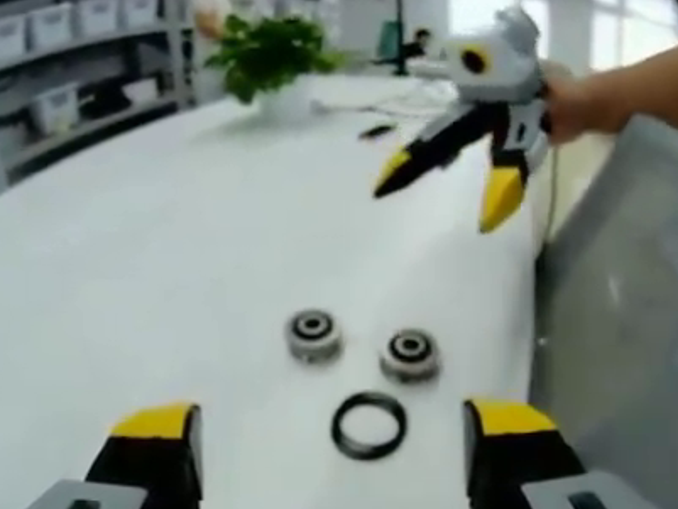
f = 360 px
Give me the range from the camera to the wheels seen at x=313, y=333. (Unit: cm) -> 25.2 centimetres.
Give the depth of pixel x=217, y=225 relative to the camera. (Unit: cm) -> 43.0 centimetres.
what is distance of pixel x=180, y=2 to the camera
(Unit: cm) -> 198.2 centimetres.
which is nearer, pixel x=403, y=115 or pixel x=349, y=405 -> Pixel x=349, y=405.
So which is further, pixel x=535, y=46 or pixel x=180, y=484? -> Pixel x=535, y=46.
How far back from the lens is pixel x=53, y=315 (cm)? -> 28.4 centimetres.
